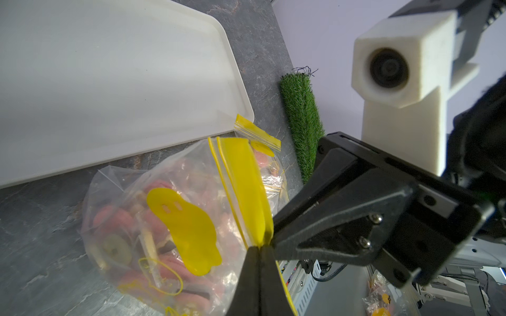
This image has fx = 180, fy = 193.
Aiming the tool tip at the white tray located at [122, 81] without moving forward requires 18 centimeters to the left and 6 centimeters up.
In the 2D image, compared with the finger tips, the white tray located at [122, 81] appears higher.
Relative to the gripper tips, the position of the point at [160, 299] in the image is lower.
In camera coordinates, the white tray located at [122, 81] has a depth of 24 centimeters.
